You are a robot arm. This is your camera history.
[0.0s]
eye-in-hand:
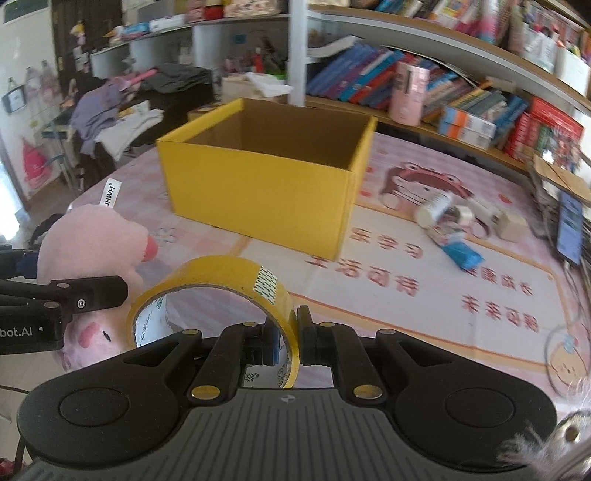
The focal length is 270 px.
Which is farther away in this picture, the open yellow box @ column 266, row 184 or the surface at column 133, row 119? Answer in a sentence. Of the open yellow box @ column 266, row 184 and the surface at column 133, row 119, the one sitting further away is the surface at column 133, row 119.
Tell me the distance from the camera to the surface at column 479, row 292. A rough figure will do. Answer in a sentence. In camera coordinates, the surface at column 479, row 292 has a depth of 28cm.
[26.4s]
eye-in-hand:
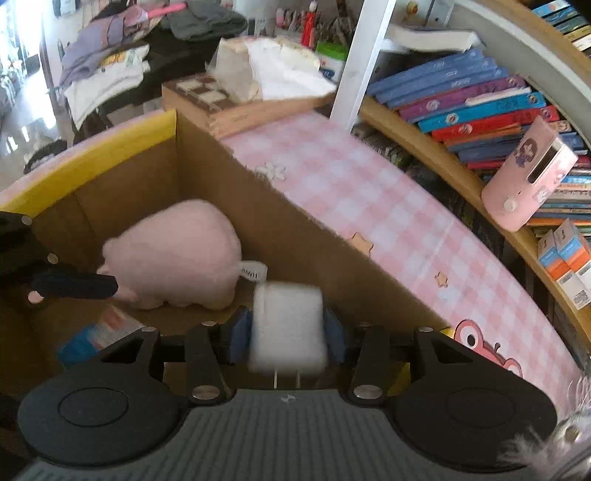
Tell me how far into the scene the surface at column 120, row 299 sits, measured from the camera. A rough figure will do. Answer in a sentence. The camera is separated from the surface at column 120, row 299 by 17cm.
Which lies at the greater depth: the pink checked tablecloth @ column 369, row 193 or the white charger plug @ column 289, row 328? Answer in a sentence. Of the pink checked tablecloth @ column 369, row 193 and the white charger plug @ column 289, row 328, the camera is farther from the pink checked tablecloth.
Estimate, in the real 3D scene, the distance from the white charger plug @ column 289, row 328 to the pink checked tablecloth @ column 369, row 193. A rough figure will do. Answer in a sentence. Measured in 3D, the distance from the white charger plug @ column 289, row 328 to the pink checked tablecloth @ column 369, row 193 is 27cm.
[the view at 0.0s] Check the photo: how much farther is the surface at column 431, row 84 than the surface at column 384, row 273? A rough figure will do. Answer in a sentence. From the camera, the surface at column 431, row 84 is more distant than the surface at column 384, row 273 by 26cm.
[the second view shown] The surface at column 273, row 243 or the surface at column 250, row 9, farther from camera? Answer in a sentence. Between the surface at column 273, row 243 and the surface at column 250, row 9, the one lying at greater depth is the surface at column 250, row 9.
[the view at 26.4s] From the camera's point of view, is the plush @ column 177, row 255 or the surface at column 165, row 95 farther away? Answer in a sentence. Measured from the camera, the farther of the surface at column 165, row 95 and the plush @ column 177, row 255 is the surface at column 165, row 95.
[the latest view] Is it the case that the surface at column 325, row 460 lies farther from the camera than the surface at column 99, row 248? No.
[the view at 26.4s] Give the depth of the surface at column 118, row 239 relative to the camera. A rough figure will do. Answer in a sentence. Looking through the camera, the surface at column 118, row 239 is about 17cm away.
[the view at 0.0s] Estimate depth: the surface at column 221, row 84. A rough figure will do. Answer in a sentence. The camera's distance to the surface at column 221, row 84 comes out to 90cm.
